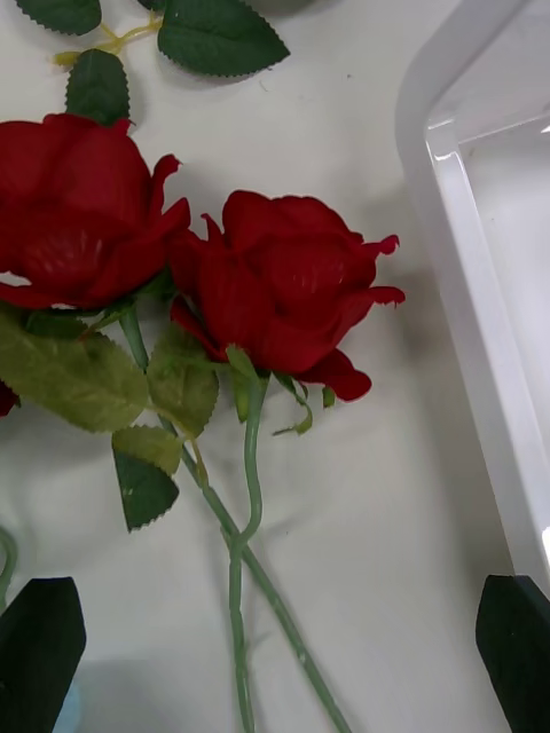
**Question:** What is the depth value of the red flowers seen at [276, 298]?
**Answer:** 14.4 centimeters.

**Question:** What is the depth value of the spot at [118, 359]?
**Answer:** 18.1 centimeters.

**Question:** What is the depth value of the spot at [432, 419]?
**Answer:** 21.3 centimeters.

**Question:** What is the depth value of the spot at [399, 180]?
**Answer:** 20.6 centimeters.

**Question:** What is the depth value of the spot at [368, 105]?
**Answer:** 20.3 centimeters.

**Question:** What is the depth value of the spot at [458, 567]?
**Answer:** 21.7 centimeters.

